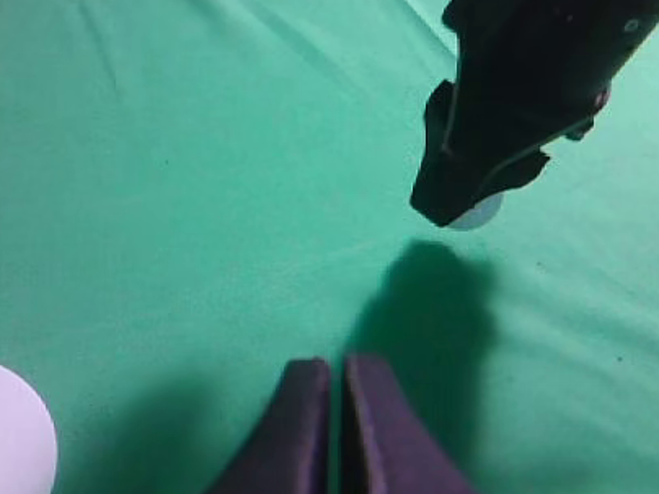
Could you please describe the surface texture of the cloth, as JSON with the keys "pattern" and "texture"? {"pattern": "plain", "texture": "fabric with soft creases"}
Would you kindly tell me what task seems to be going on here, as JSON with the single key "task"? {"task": "a robotic gripper seems to be reaching for or handling a small round object over a cloth"}
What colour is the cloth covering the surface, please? Green
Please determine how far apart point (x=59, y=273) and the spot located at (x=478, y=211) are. 19.9 centimetres
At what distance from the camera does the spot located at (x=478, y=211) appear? 35.4 centimetres
